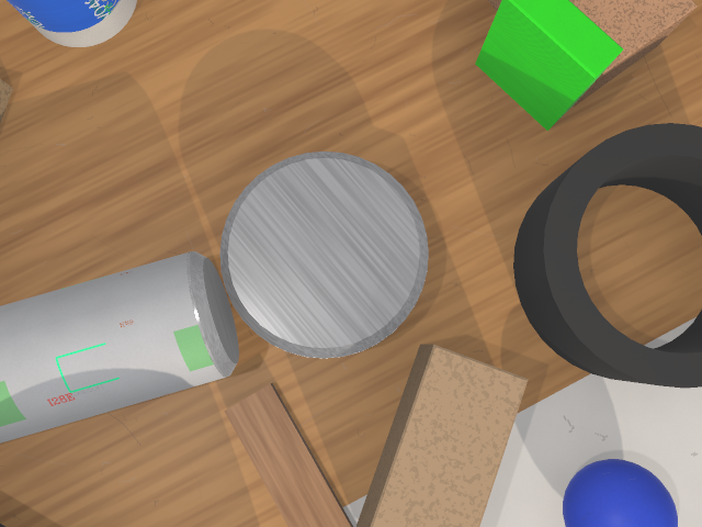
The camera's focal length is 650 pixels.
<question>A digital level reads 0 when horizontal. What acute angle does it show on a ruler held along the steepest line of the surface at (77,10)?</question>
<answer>roughly 90°</answer>
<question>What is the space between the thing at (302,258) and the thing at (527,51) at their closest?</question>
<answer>roughly 7.3 cm</answer>
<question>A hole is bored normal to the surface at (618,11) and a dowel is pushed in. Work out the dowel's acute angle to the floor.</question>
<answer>roughly 90°</answer>
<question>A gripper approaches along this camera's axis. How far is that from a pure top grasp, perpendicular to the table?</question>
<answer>roughly 7°</answer>
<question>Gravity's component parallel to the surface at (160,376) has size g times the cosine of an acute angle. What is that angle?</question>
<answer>roughly 42°</answer>
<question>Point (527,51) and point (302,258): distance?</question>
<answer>roughly 12.3 cm</answer>
